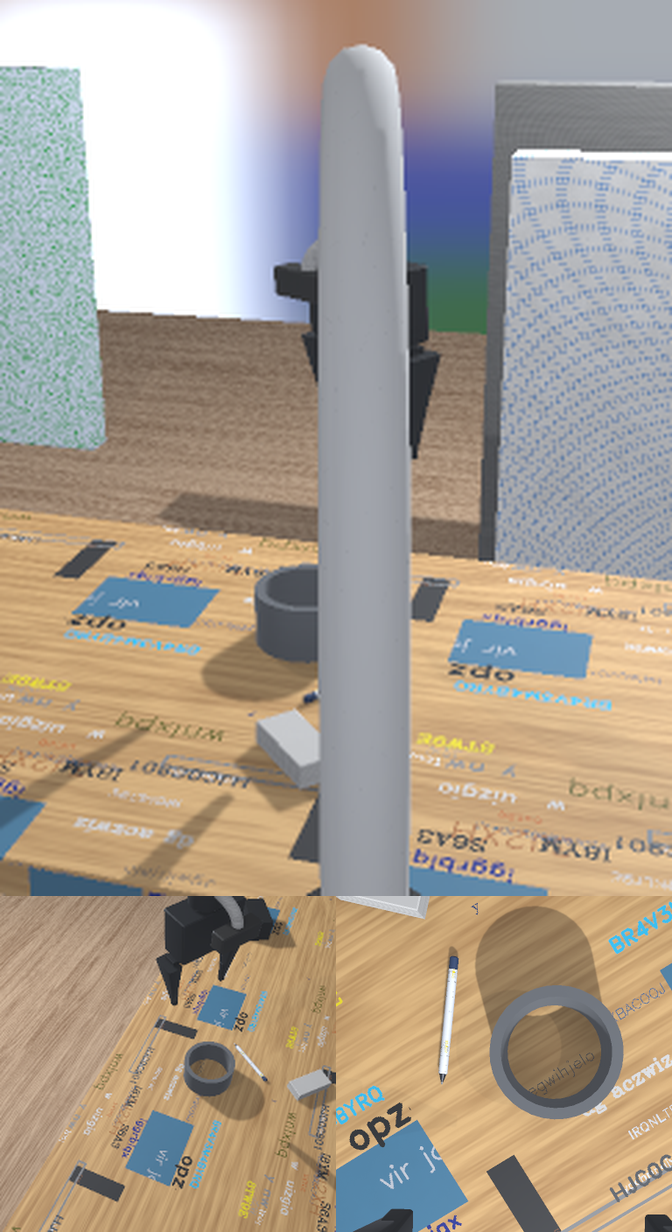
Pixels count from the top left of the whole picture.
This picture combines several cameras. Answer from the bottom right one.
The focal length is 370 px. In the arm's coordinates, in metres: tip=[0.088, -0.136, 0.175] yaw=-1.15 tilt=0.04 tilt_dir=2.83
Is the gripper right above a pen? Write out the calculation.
Pen: pixel (448, 1017)
Where the gripper would land: (536, 1128)
Offset right in the picture ≈ -0.072 m
Offset up in the picture ≈ 0.088 m
Picture right, in the arm's axes = (cos(yaw), sin(yaw)) = (cos(-1.15), sin(-1.15)) = (0.408, -0.913)
Picture up, in the arm's axes = (-sin(yaw), cos(yaw)) = (0.913, 0.408)
Move = offset right × picture right + offset up × picture up = -0.072 × (0.408, -0.913) + 0.088 × (0.913, 0.408) = (0.051, 0.102) m
Target = tip + move = (0.088, -0.136) + (0.051, 0.102) = (0.139, -0.034) m
Distance to move = √(0.051² + 0.102²) = 0.114 m
Lined up (within 0.02 m)? 0.114 ≥ 0.02, so no
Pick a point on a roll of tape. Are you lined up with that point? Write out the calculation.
Roll of tape: pixel (606, 1060)
Where the gripper would land: (536, 1128)
Offset right in the picture ≈ 0.050 m
Offset up in the picture ≈ 0.059 m
Picture right, in the arm's axes = (cos(yaw), sin(yaw)) = (cos(-1.15), sin(-1.15)) = (0.408, -0.913)
Picture up, in the arm's axes = (-sin(yaw), cos(yaw)) = (0.913, 0.408)
Move = offset right × picture right + offset up × picture up = 0.050 × (0.408, -0.913) + 0.059 × (0.913, 0.408) = (0.074, -0.022) m
Target = tip + move = (0.088, -0.136) + (0.074, -0.022) = (0.162, -0.158) m
Distance to move = √(0.074² + (-0.022)²) = 0.077 m
Lined up (within 0.02 m)? 0.077 ≥ 0.02, so no
